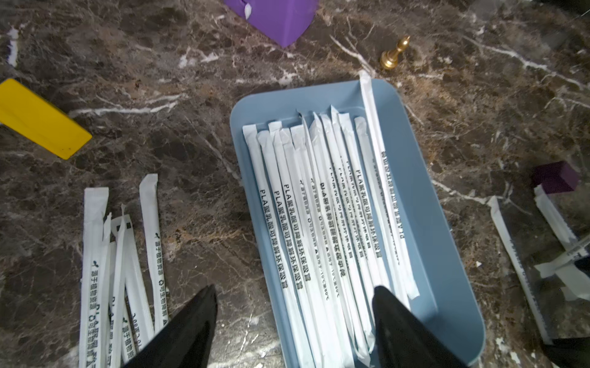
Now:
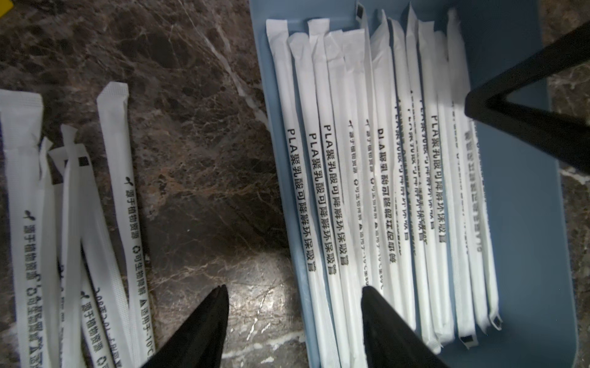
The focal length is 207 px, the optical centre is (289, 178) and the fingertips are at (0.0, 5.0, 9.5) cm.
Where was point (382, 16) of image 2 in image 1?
[314, 115]
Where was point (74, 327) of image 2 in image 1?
[118, 344]
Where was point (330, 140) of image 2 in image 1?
[289, 194]
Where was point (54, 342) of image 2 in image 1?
[104, 356]
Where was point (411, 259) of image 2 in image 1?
[357, 271]
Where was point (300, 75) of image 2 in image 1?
[266, 155]
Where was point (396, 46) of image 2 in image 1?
[326, 130]
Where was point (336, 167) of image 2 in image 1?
[295, 211]
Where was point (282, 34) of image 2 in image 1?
[253, 133]
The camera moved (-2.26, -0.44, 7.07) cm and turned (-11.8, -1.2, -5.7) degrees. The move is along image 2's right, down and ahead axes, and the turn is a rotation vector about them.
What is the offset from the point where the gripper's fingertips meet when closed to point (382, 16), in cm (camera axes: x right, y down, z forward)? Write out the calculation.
In image 1: (314, 115)
Lens distortion: small
Without the rotation = (314, 115) rotated by (11.8, 1.2, 5.7) degrees = (330, 68)
Parallax in x = 330 - 382 = -52 px
Pixels from centre = 330 - 289 = 41 px
Depth = (focal length * move right - pixels from centre * move ahead) / parallax = (207 * (-2.26) - 41 * 7.07) / (-52) = (-467.82 - 289.87) / (-52) = -757.69 / (-52) = 14.6 cm
Right of the camera ~ 6.6 cm
Down from the camera ~ -10.8 cm
Offset = (right, down, depth) - fingertips = (6.6, -10.8, 14.6) - (0.0, 5.0, 9.5) = (6.6, -15.8, 5.1) cm
Between the fingers? no
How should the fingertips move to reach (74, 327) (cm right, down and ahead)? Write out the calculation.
In image 1: (118, 344)
Lens distortion: small
Without the rotation = (118, 344) rotated by (11.8, 1.2, 5.7) degrees = (133, 267)
Parallax in y = 267 - 327 = -60 px
Pixels from centre = 267 - 178 = 89 px
Depth = (focal length * move down - pixels from centre * move ahead) / parallax = (207 * (-0.44) - 89 * 7.07) / (-60) = (-91.08 - 629.23) / (-60) = -720.31 / (-60) = 12.0 cm
Right of the camera ~ -12.5 cm
Down from the camera ~ 8.1 cm
Offset = (right, down, depth) - fingertips = (-12.5, 8.1, 12.0) - (0.0, 5.0, 9.5) = (-12.5, 3.1, 2.5) cm
Between the fingers? no
